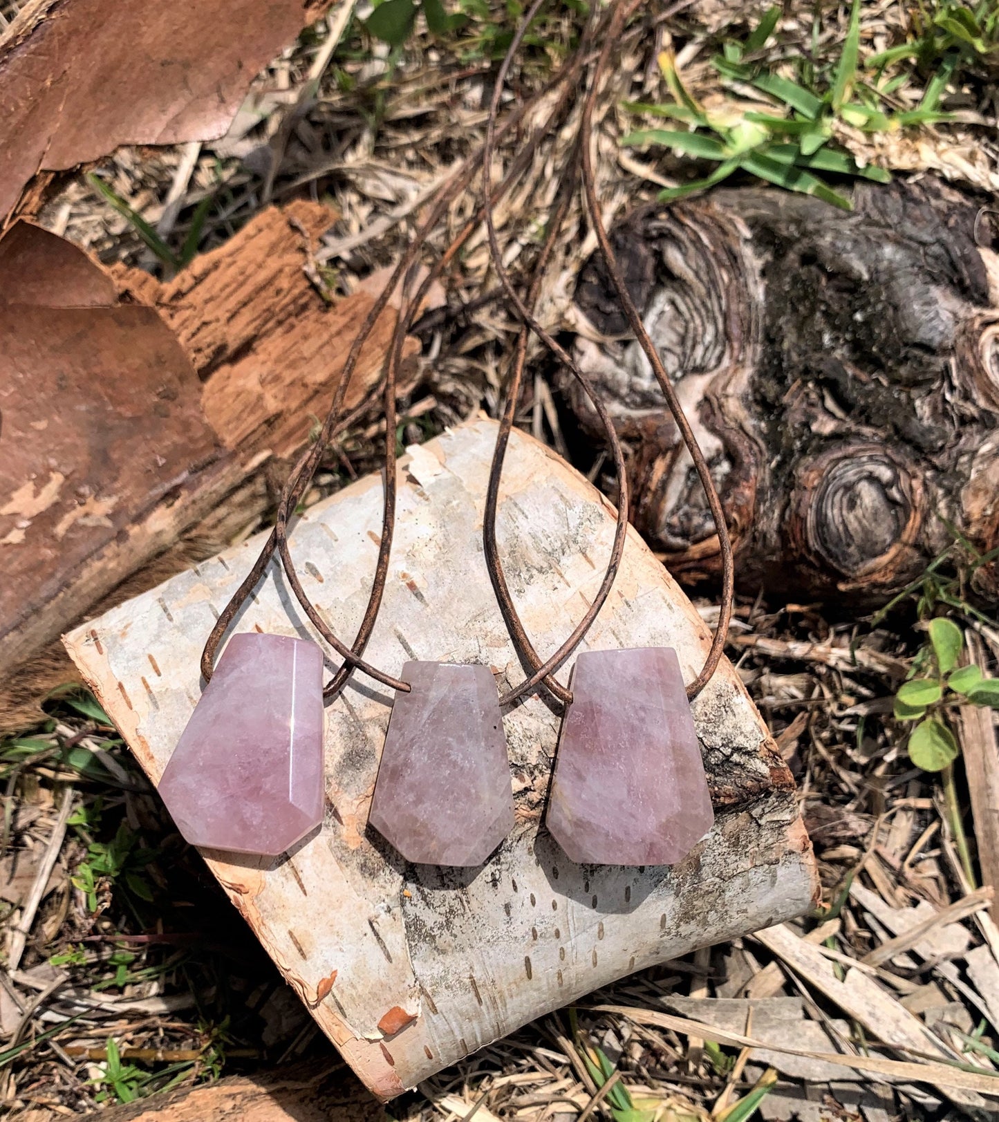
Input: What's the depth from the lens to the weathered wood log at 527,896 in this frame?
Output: approximately 207 millimeters
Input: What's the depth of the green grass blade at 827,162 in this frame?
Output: approximately 274 millimeters
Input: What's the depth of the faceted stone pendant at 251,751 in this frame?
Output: approximately 207 millimeters
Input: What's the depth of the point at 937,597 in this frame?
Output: approximately 261 millimeters
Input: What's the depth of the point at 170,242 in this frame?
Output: approximately 298 millimeters
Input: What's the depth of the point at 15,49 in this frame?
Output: approximately 228 millimeters
